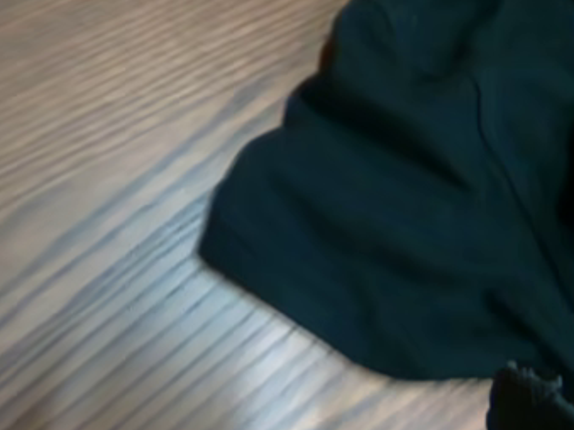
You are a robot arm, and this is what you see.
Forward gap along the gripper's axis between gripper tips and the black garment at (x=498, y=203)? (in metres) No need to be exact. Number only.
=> 0.13
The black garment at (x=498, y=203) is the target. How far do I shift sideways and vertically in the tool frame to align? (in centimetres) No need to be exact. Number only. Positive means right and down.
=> (11, 3)
